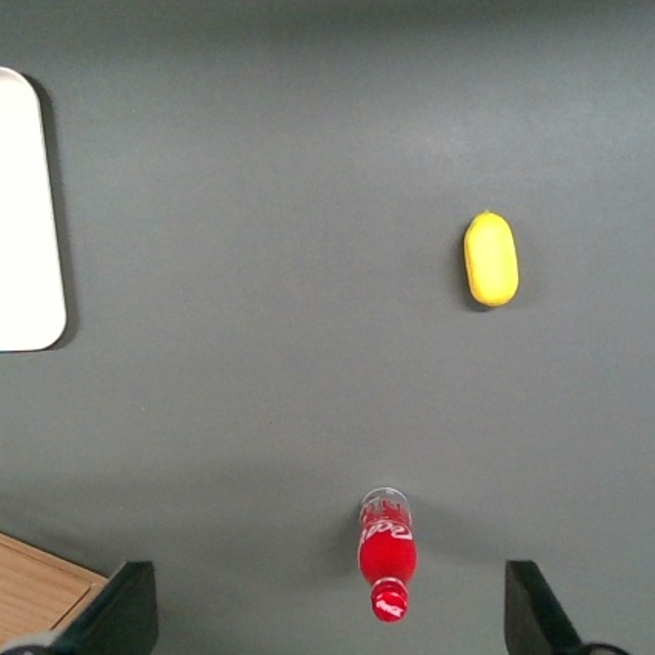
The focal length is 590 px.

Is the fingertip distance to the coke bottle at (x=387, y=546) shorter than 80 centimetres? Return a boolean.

true

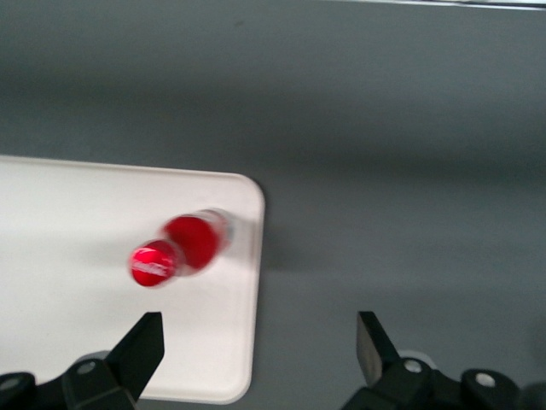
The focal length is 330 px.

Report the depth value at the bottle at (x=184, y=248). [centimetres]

about 25.3 centimetres

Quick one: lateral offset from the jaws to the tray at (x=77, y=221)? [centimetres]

22.3 centimetres to the left

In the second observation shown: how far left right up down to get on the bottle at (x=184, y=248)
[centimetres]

6.2 centimetres to the left, 0.8 centimetres up

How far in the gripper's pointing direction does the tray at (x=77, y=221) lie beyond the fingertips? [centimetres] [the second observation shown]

about 22.4 centimetres

